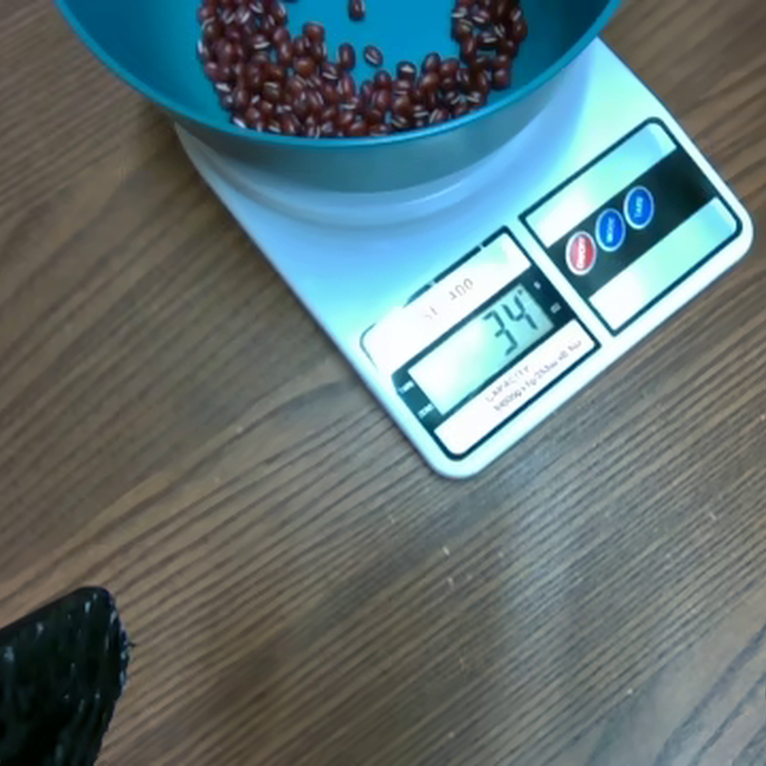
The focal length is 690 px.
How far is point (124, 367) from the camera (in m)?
0.258
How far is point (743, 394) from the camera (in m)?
0.262
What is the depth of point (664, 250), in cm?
25.4
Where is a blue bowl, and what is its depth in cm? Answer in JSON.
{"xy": [141, 32], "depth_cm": 20.5}
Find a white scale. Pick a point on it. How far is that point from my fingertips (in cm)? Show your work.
Where the fingertips would meet: at (455, 629), depth ≈ 9.5 cm
White scale: at (486, 279), depth ≈ 24.6 cm
Forward = object depth − fingertip depth = 24.6 − 9.5 = 15.1 cm
Right of the fingertips ≈ 0.9 cm
Down from the fingertips ≈ -7.1 cm
Straight-line distance = √(forward² + right² + down²) = √(15.1² + 0.9² + (-7.1)²) = 16.7 cm
